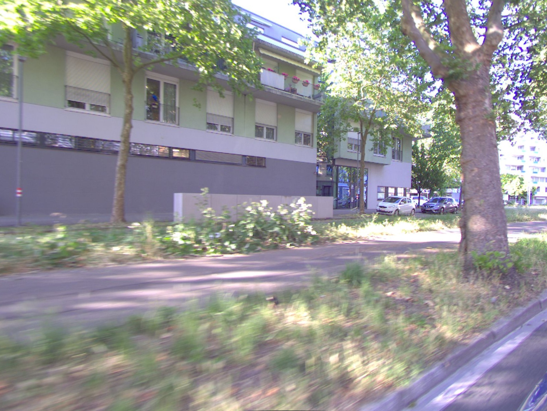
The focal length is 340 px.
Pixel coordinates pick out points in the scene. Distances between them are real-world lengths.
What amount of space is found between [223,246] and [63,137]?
16231 millimetres

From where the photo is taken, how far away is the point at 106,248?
633 cm

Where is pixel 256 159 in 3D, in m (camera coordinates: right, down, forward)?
(-1.18, -3.10, 24.02)

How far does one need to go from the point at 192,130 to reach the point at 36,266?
16692 mm

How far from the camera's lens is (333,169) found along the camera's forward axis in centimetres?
2951

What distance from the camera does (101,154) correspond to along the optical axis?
709 inches

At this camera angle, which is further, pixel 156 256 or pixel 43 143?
pixel 43 143

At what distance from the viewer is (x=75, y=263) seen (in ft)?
18.5

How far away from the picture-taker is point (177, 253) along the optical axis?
6592 mm

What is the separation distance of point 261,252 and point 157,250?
2.03m

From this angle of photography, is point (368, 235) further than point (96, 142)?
No

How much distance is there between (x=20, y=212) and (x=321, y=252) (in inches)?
607

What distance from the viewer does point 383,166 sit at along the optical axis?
3381 cm

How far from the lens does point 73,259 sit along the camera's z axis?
19.0 ft

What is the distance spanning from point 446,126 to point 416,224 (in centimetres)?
2429

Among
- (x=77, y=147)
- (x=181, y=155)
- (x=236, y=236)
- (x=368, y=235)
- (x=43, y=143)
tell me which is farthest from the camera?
(x=181, y=155)

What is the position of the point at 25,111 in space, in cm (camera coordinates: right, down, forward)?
(-1139, -418, 1603)

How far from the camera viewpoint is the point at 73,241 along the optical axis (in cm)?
600

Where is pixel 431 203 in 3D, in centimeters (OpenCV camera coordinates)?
(1394, -15, 2927)

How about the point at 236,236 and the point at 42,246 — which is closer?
the point at 42,246

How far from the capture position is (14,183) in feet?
51.9

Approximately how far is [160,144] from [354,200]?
18.1 meters

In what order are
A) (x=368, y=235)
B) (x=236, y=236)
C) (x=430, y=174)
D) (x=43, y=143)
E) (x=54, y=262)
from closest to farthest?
(x=54, y=262) < (x=236, y=236) < (x=368, y=235) < (x=43, y=143) < (x=430, y=174)
